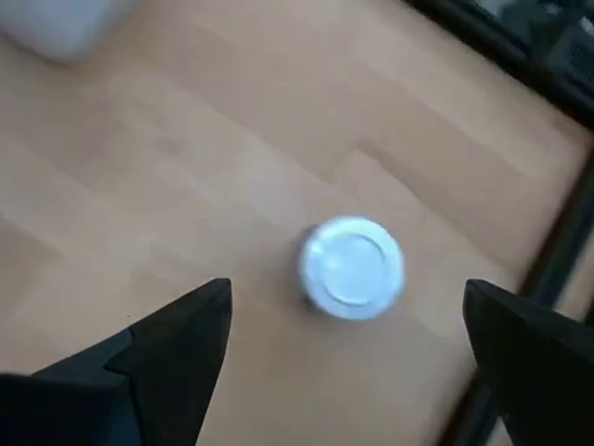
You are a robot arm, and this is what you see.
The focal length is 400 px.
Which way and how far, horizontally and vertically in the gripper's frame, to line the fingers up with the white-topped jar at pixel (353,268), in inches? Right by 0.3 in, down by 0.9 in.
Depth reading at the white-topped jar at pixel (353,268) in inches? Approx. 6.8 in.
